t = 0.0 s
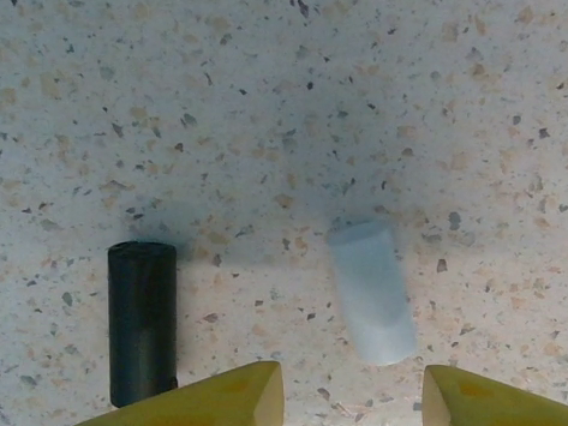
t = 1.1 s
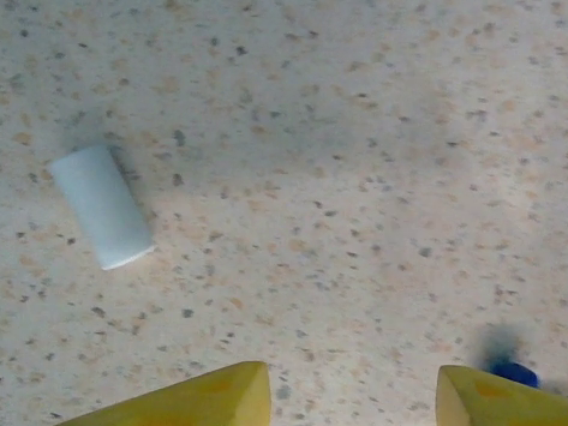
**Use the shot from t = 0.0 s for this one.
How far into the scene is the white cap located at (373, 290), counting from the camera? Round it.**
12 cm

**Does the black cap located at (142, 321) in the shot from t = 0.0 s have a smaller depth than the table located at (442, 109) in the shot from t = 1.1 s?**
yes

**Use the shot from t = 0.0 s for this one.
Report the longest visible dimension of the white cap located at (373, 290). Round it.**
4 cm

